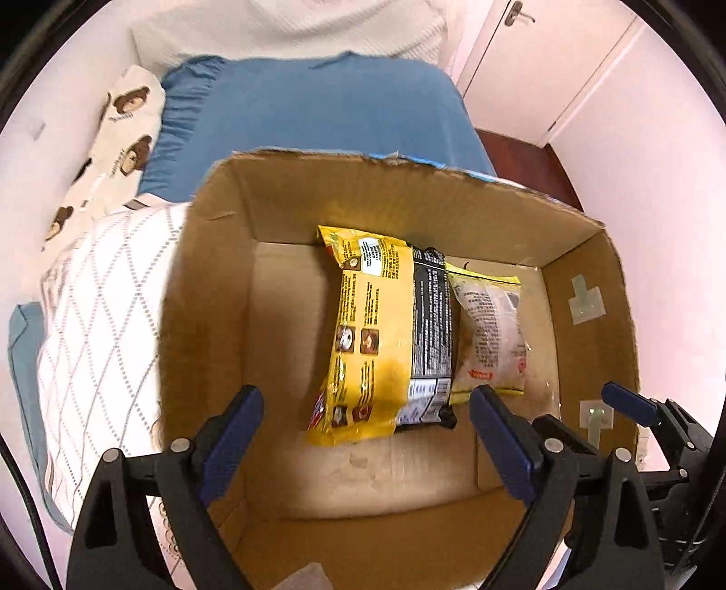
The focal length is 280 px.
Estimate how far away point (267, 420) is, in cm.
19.1
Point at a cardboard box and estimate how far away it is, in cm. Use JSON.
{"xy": [407, 508], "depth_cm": 18.8}
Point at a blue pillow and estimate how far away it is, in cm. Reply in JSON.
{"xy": [349, 101], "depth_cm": 77.0}
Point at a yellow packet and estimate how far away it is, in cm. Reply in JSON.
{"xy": [389, 373], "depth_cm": 18.6}
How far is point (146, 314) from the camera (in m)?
0.192
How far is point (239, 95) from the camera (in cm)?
72.5
